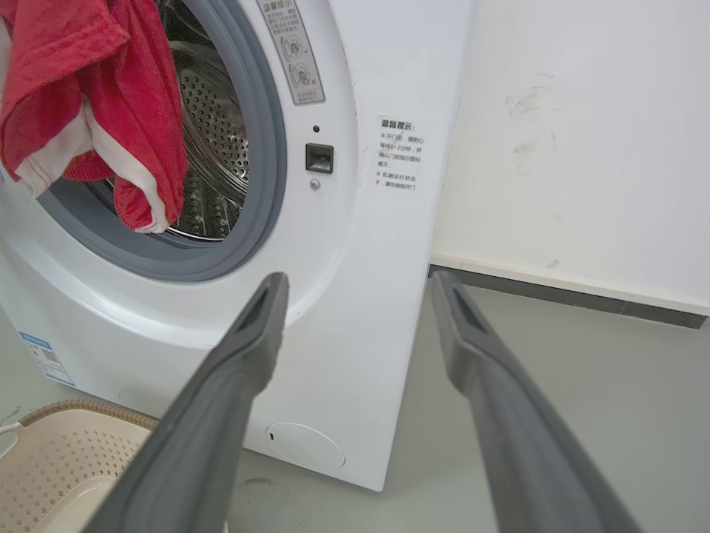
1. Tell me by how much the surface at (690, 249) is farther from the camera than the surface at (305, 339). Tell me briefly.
The surface at (690, 249) is farther by 39.6 cm.
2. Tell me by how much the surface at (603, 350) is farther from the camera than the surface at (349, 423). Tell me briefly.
The surface at (603, 350) is farther by 35.9 cm.
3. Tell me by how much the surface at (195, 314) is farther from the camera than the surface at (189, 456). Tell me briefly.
The surface at (195, 314) is farther by 37.6 cm.
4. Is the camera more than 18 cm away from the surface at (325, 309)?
Yep
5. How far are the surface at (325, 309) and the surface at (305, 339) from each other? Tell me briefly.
They're about 5.1 cm apart.
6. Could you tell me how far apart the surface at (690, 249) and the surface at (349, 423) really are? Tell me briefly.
~84.7 cm
